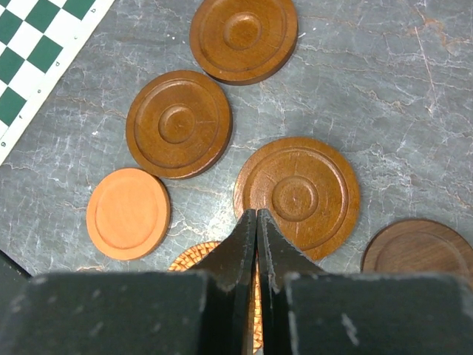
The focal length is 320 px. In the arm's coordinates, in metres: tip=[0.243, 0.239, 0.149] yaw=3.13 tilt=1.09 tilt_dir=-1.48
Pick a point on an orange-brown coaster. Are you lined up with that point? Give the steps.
Orange-brown coaster: pixel (127, 214)
Where the gripper would land if lowered vertically: (290, 227)
Offset right in the image ≈ -0.159 m
Offset up in the image ≈ 0.013 m
Image right, in the arm's axes = (cos(yaw), sin(yaw)) = (cos(3.13), sin(3.13)) = (-1.000, 0.012)
Image up, in the arm's axes = (-sin(yaw), cos(yaw)) = (-0.012, -1.000)
Move = offset right × image right + offset up × image up = -0.159 × (-1.000, 0.012) + 0.013 × (-0.012, -1.000) = (0.159, -0.015) m
New position = tip + move = (0.243, 0.239) + (0.159, -0.015) = (0.402, 0.224) m
Distance to move = √(0.159² + (-0.015)²) = 0.160 m
Lined up (within 0.02 m)? 0.160 ≥ 0.02, so no
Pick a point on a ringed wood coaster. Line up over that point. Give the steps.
Ringed wood coaster: pixel (179, 112)
Where the gripper would land if lowered vertically: (290, 227)
Offset right in the image ≈ -0.107 m
Offset up in the image ≈ 0.113 m
Image right, in the arm's axes = (cos(yaw), sin(yaw)) = (cos(3.13), sin(3.13)) = (-1.000, 0.012)
Image up, in the arm's axes = (-sin(yaw), cos(yaw)) = (-0.012, -1.000)
Move = offset right × image right + offset up × image up = -0.107 × (-1.000, 0.012) + 0.113 × (-0.012, -1.000) = (0.106, -0.114) m
New position = tip + move = (0.243, 0.239) + (0.106, -0.114) = (0.349, 0.125) m
Distance to move = √(0.106² + (-0.114)²) = 0.156 m
Already lined up (within 0.02 m)? 0.156 ≥ 0.02, so no
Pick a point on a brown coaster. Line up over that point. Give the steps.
Brown coaster: pixel (242, 31)
Where the gripper would land if lowered vertically: (290, 227)
Offset right in the image ≈ -0.043 m
Offset up in the image ≈ 0.193 m
Image right, in the arm's axes = (cos(yaw), sin(yaw)) = (cos(3.13), sin(3.13)) = (-1.000, 0.012)
Image up, in the arm's axes = (-sin(yaw), cos(yaw)) = (-0.012, -1.000)
Move = offset right × image right + offset up × image up = -0.043 × (-1.000, 0.012) + 0.193 × (-0.012, -1.000) = (0.041, -0.194) m
New position = tip + move = (0.243, 0.239) + (0.041, -0.194) = (0.284, 0.045) m
Distance to move = √(0.041² + (-0.194)²) = 0.198 m
Already lined up (within 0.02 m)? 0.198 ≥ 0.02, so no
